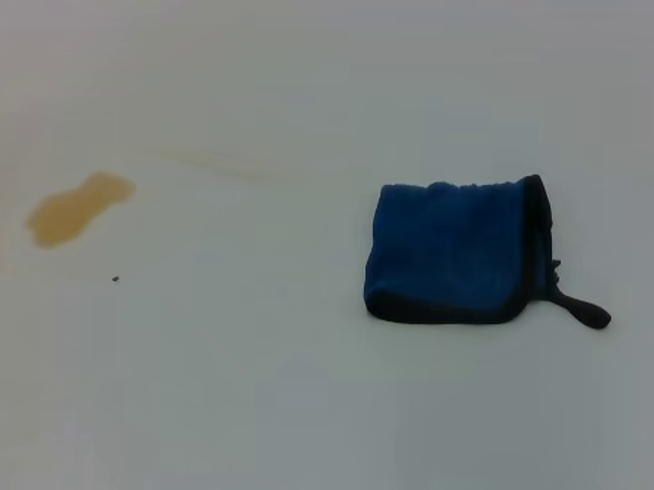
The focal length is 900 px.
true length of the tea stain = 0.078 metres
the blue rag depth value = 0.586 metres
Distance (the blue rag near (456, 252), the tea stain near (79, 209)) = 0.263 metres
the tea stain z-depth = 0.630 metres
